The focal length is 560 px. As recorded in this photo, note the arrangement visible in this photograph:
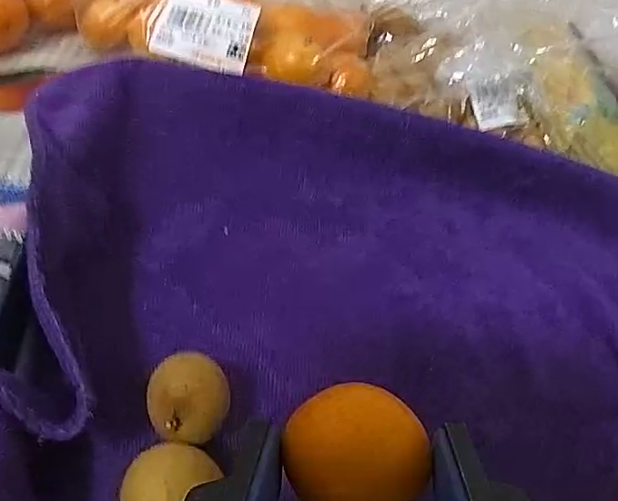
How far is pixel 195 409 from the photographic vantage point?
0.455ft

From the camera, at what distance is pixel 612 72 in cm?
28.7

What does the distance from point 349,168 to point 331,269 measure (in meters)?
0.053

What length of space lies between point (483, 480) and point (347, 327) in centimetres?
10.5

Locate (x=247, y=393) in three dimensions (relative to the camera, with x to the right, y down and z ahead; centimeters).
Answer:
(-1.9, 4.3, 16.7)

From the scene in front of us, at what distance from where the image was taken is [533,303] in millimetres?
224

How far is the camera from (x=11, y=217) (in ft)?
0.620

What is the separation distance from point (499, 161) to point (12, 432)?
8.80 inches

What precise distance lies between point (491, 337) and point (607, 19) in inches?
8.37

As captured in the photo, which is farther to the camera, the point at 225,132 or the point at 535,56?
the point at 535,56

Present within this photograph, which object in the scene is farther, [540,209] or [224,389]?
[540,209]

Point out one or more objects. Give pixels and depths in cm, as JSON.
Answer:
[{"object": "purple towel", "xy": [366, 264], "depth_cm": 21.5}]

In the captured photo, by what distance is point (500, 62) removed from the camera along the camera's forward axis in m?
0.281

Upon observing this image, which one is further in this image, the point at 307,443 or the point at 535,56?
the point at 535,56

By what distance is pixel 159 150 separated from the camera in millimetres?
213

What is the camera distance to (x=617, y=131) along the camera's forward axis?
0.963 ft

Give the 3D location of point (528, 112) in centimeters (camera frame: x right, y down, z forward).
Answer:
(11.8, -7.8, 28.3)

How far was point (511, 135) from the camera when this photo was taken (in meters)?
0.282
